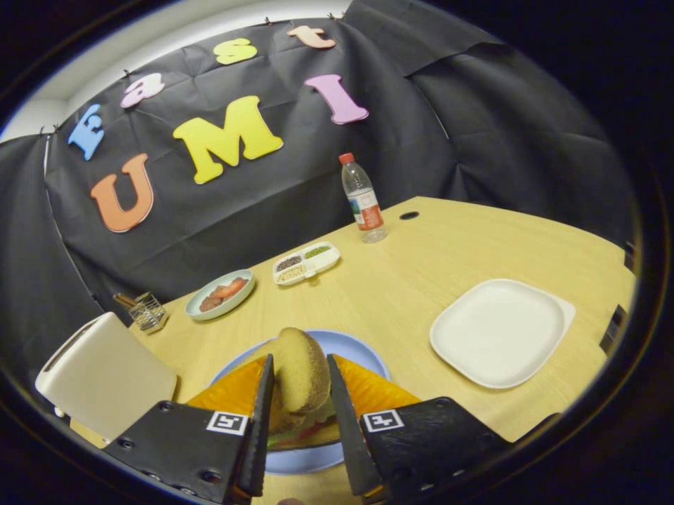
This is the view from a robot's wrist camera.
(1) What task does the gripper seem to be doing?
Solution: It seems to be putting together or picking up a sandwich made with bread.
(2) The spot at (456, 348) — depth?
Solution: ~17.9 cm
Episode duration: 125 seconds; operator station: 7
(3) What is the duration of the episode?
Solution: The episode lasts 125 seconds.
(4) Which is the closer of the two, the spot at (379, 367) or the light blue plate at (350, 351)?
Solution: the spot at (379, 367)
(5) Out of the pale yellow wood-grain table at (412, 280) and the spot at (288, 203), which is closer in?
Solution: the pale yellow wood-grain table at (412, 280)
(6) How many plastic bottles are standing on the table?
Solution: There is one plastic bottle on the table.
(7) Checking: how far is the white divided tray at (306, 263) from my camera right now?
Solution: ~51.5 cm
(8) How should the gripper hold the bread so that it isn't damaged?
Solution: It should squeeze the bread gently from both sides so that it doesn't get crushed.
